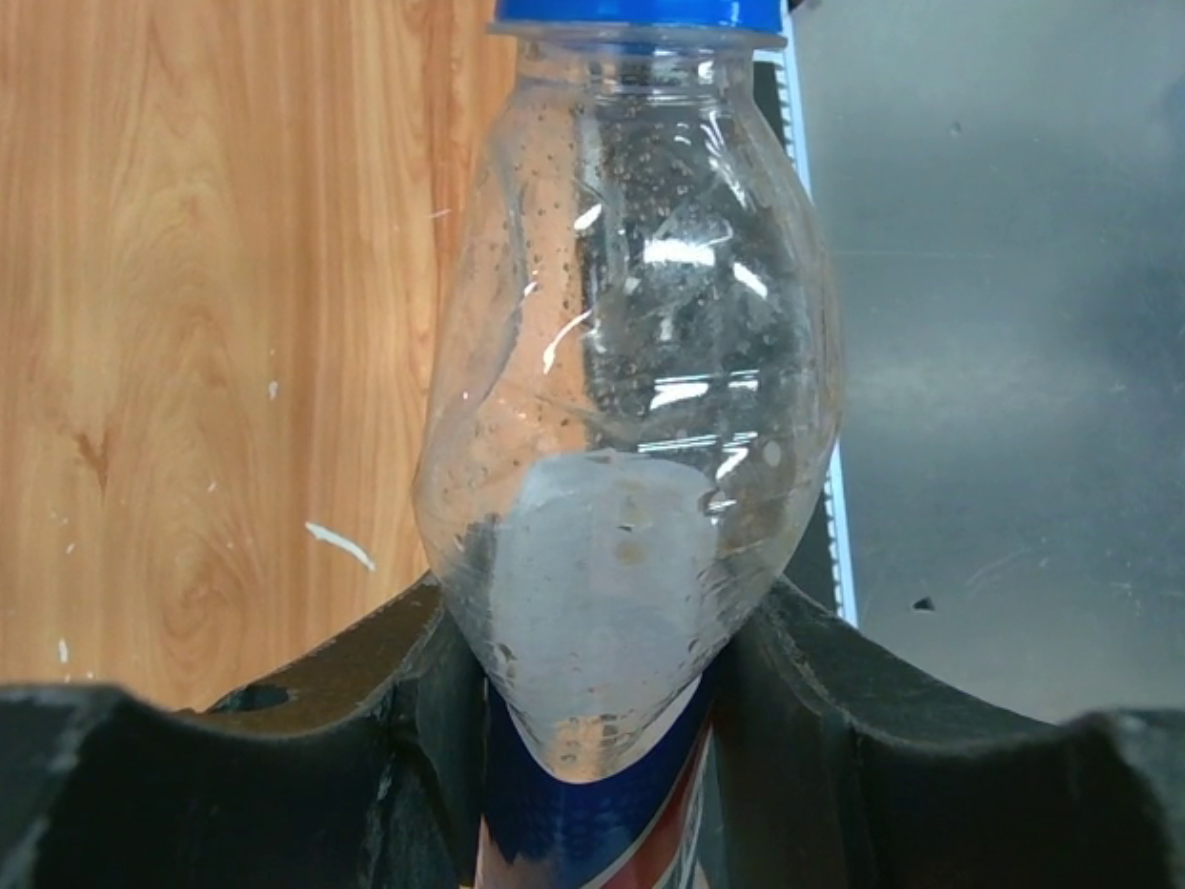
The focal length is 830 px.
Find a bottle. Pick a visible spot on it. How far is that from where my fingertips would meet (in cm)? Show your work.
Where the fingertips would meet: pixel (606, 536), depth ≈ 14.9 cm
Bottle: pixel (636, 416), depth ≈ 8.1 cm
Forward = object depth − fingertip depth = 8.1 − 14.9 = -6.8 cm
Right of the fingertips ≈ 0.4 cm
Down from the fingertips ≈ -2.0 cm
Distance = √(forward² + right² + down²) = √((-6.8)² + 0.4² + (-2.0)²) = 7.1 cm
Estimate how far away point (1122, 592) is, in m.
0.476
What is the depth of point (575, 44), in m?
0.080
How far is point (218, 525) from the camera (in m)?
0.330
